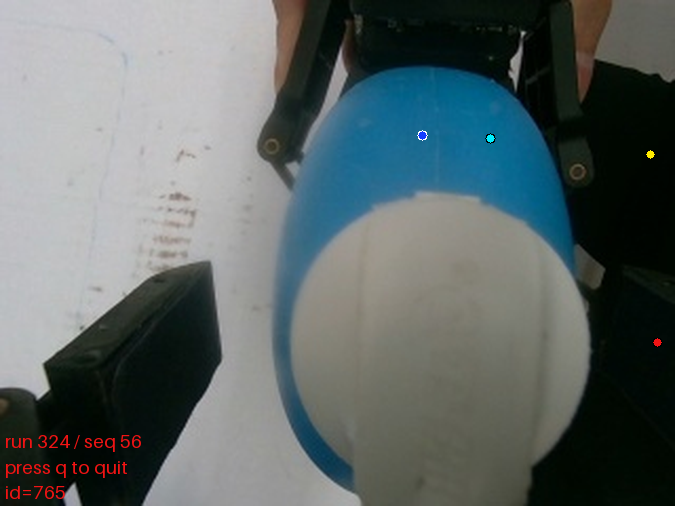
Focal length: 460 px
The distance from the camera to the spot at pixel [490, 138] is 2.5 in.
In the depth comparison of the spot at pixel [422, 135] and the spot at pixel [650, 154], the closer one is the spot at pixel [422, 135].
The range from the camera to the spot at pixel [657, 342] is 3.5 in.
